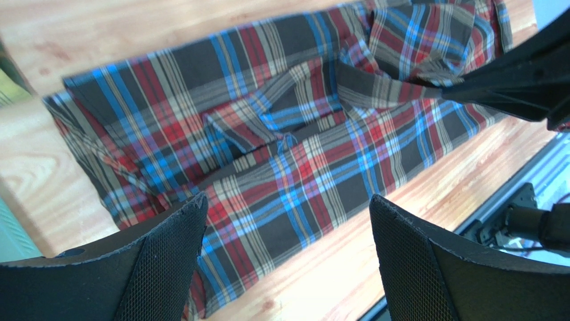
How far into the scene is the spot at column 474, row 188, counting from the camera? 542 millimeters
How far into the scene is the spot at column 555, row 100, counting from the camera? 219 millimeters
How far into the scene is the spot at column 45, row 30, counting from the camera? 255 millimeters
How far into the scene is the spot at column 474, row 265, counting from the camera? 65 millimeters
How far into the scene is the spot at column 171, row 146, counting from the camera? 302 millimeters
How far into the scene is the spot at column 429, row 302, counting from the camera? 84 millimeters
